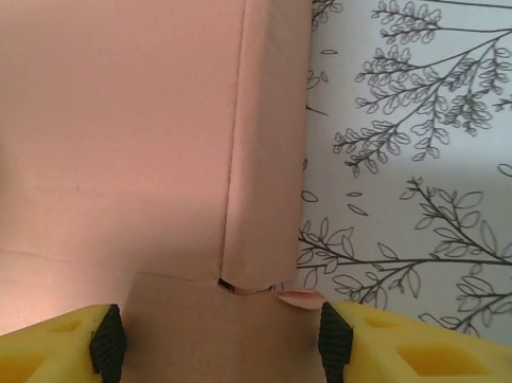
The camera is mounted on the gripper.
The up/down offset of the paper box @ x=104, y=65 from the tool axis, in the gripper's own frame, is 5cm up.
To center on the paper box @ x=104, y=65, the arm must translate left.
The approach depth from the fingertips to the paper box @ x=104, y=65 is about 5cm.
